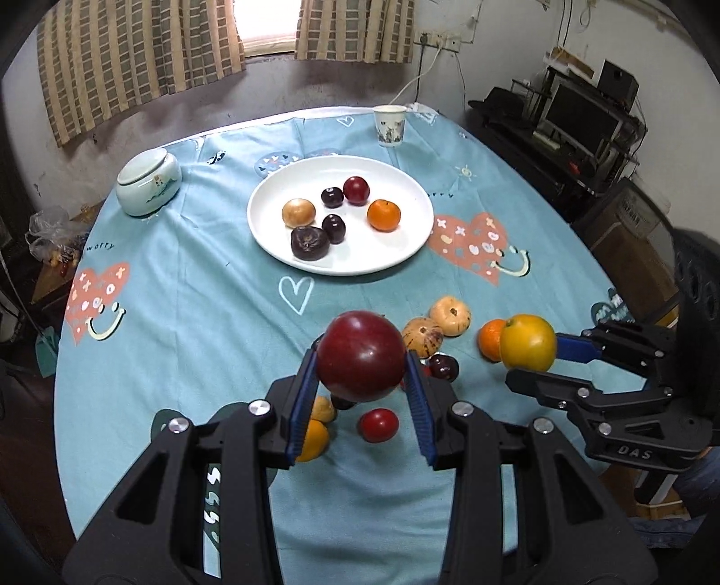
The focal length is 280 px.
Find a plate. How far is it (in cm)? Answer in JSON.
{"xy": [382, 249], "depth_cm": 35.1}
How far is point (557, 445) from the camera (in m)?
0.052
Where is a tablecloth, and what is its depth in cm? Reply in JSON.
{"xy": [189, 324], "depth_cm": 27.2}
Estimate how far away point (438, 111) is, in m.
1.156
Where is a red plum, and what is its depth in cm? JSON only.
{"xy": [360, 356], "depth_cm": 10.1}
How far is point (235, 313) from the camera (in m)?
0.287
